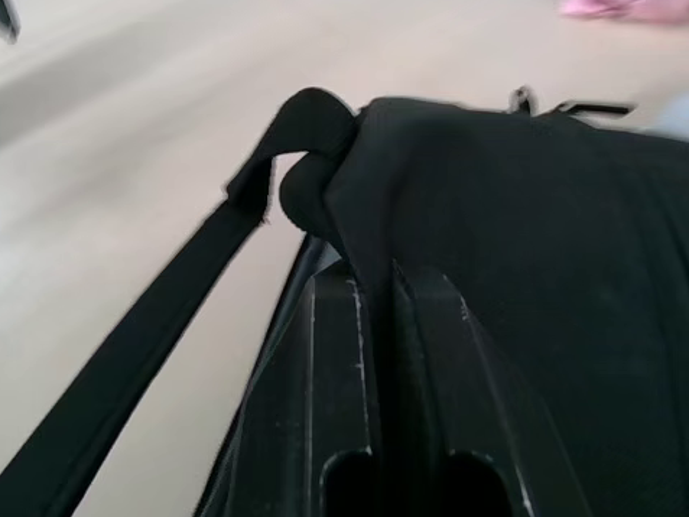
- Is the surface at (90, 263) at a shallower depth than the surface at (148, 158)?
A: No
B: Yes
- B
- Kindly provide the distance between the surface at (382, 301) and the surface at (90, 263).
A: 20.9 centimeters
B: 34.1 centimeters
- A
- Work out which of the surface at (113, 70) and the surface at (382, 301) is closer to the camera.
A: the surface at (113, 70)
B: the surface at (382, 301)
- B
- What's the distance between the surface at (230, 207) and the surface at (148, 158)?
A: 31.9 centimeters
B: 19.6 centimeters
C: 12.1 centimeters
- B
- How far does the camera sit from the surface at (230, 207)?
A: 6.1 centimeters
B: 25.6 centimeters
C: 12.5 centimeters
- C
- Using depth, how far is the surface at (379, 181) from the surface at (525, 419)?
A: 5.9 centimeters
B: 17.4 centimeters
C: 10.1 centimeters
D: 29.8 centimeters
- A
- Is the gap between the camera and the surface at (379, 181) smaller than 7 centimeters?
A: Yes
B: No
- B
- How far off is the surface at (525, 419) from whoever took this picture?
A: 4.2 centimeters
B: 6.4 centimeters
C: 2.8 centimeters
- B
